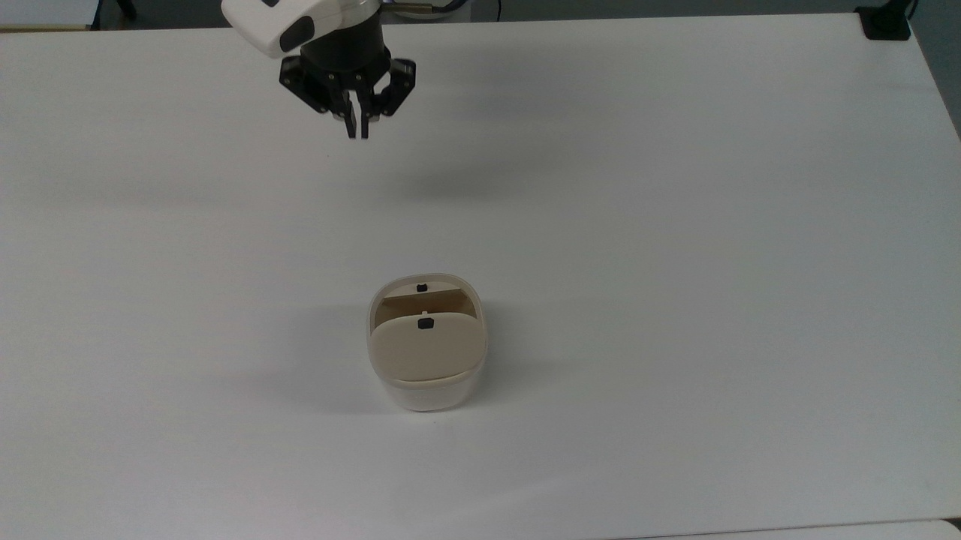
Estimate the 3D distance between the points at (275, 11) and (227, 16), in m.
0.043
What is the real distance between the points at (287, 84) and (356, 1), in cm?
15.0
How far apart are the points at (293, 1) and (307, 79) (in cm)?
14.4
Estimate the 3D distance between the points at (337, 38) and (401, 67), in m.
0.090
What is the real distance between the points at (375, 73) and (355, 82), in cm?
2.1
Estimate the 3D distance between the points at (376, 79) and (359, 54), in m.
0.058
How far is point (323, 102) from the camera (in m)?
0.674
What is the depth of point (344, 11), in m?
0.530
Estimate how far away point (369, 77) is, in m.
0.637
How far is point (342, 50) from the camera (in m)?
0.573
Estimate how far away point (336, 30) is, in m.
0.559
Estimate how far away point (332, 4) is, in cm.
51.6
